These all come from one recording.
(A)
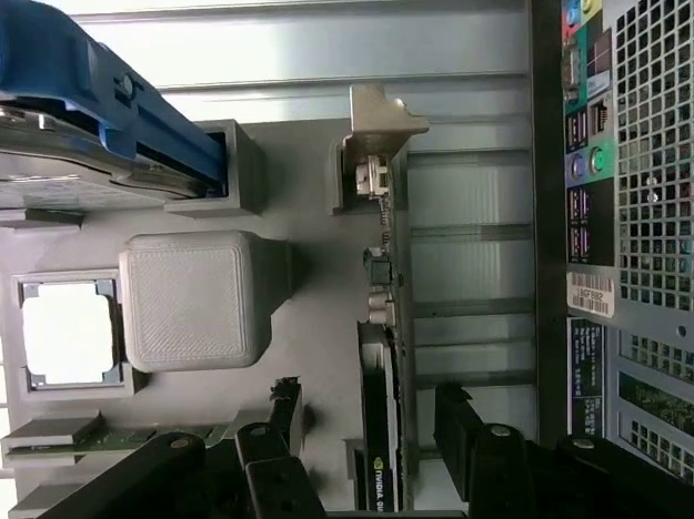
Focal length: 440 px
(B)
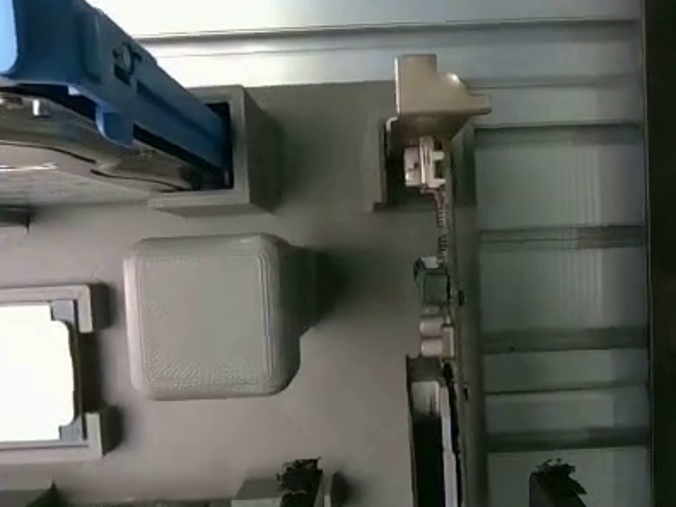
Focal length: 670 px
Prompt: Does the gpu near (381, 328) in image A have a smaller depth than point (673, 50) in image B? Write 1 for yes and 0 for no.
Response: 1

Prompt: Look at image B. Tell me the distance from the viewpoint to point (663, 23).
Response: 236 mm

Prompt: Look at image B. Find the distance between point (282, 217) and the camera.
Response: 259 mm

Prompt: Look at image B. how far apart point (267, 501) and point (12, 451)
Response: 98 mm

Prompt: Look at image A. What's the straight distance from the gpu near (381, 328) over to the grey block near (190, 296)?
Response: 88 mm

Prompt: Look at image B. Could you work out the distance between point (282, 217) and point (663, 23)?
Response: 155 mm

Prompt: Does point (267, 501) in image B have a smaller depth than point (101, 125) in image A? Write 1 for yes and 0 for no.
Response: 0

